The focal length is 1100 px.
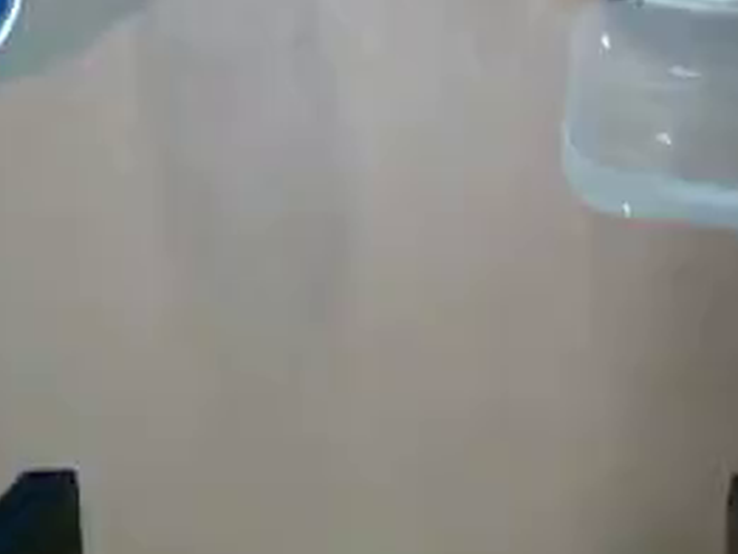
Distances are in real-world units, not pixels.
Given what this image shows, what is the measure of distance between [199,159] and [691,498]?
31.0 centimetres

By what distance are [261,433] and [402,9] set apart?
0.816 ft

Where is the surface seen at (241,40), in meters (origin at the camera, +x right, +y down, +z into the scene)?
(-0.058, -0.109, 0.502)

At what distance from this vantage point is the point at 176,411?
611 mm

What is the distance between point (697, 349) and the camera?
21.26 inches

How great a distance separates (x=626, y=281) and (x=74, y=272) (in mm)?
278

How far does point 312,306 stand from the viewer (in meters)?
0.565

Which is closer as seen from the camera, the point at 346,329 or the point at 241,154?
the point at 241,154

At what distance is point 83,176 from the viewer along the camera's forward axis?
0.551 m

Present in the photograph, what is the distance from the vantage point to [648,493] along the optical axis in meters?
0.587

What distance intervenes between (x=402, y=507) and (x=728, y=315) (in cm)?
20.8

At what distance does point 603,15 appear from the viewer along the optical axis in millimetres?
465

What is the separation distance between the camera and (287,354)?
582 mm

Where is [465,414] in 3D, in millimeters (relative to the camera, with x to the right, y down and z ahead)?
(51, 70, 582)

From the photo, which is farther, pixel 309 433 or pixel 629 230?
pixel 309 433

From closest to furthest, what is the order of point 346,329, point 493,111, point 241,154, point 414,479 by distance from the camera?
point 493,111
point 241,154
point 346,329
point 414,479

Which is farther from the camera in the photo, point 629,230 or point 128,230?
point 128,230

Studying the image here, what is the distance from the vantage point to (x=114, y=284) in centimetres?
57.8

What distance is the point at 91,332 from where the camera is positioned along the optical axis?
595mm

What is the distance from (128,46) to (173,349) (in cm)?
16.4

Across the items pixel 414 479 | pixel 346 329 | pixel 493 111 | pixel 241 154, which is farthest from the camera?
pixel 414 479

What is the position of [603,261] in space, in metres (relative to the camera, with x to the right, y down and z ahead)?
(0.113, -0.008, 0.525)

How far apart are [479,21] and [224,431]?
26.7 centimetres
